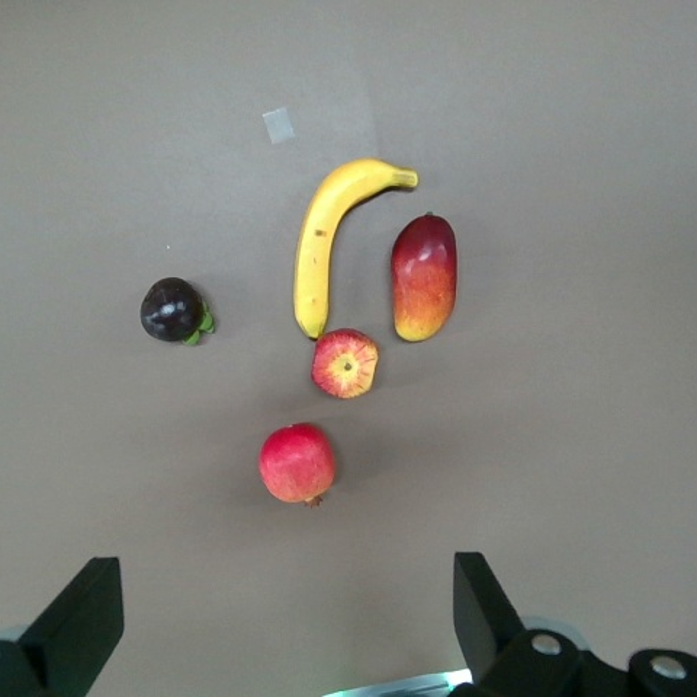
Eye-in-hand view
Does the pomegranate seen at (x=298, y=463) measure less than 7 in from side to side?
[A] Yes [B] No
[A]
What's the z-distance of the apple seen at (x=346, y=363) from the camera?
[A] 21.0 in [B] 12.6 in
[A]
The pomegranate seen at (x=298, y=463) and the apple seen at (x=346, y=363): distance?
[A] 7.9 in [B] 25.8 in [C] 14.3 in [D] 4.4 in
[D]
